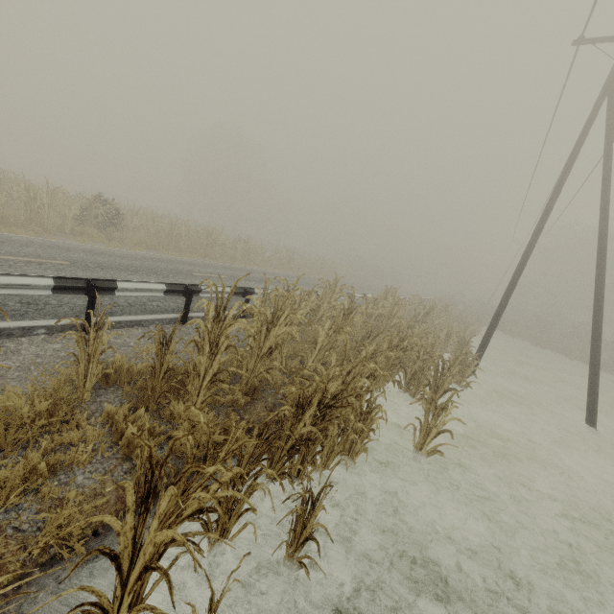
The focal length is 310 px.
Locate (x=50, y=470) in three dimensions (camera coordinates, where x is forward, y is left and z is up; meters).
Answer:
(2.83, 2.37, -1.51)

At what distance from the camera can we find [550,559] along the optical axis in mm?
4457

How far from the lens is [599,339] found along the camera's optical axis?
32.9 ft

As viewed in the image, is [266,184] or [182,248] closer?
[182,248]

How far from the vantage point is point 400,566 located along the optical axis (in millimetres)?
3584

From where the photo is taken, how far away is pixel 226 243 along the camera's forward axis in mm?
23250

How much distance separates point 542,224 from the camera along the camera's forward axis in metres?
11.0

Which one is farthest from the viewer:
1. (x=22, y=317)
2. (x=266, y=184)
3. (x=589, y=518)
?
(x=266, y=184)

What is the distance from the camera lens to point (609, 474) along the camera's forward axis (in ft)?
26.2

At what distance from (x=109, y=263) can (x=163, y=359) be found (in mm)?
7421

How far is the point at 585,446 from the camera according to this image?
9.45 metres

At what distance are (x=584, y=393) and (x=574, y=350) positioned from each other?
534 inches

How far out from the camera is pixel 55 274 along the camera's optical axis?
7.08m

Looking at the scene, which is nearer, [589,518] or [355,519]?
[355,519]

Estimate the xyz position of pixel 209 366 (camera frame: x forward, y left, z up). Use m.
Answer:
(4.03, 1.28, -0.79)

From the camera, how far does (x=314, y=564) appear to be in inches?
129

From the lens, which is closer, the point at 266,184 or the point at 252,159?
the point at 252,159

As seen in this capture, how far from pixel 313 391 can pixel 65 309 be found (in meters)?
5.12

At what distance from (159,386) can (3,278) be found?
3.01 m

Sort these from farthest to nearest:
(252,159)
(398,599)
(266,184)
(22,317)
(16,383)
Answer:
(266,184)
(252,159)
(22,317)
(16,383)
(398,599)
